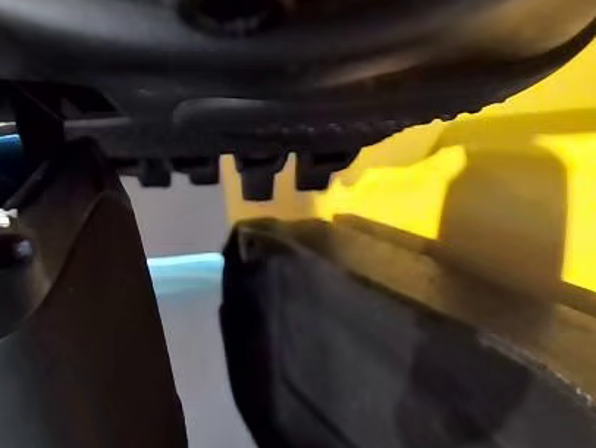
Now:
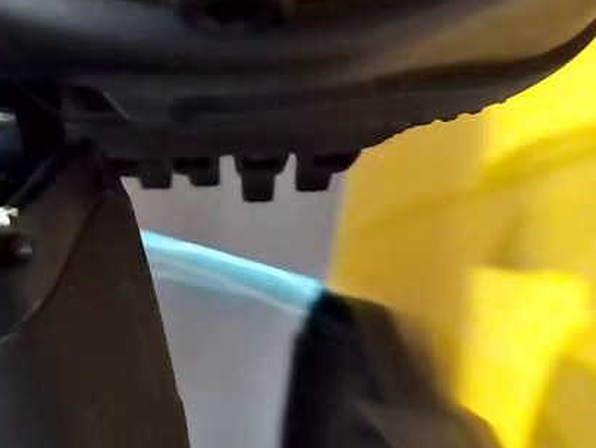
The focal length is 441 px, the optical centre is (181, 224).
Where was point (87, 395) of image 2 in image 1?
on the gripper
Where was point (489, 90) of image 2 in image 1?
on the gripper
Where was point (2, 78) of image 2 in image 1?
on the gripper
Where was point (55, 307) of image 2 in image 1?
on the gripper
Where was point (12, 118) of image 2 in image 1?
on the gripper
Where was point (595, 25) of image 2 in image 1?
on the gripper
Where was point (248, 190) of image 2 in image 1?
on the gripper
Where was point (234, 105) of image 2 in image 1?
on the gripper
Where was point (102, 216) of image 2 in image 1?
on the gripper
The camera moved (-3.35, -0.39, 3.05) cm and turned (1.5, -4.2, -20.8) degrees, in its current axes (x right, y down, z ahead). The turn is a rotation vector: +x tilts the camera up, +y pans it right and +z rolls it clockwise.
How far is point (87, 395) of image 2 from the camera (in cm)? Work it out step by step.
Match in image 1: it moves with the camera, so can't triangulate
Depth ~ 6.1 cm
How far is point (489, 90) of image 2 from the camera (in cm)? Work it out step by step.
Match in image 1: it moves with the camera, so can't triangulate
Depth ~ 6.8 cm
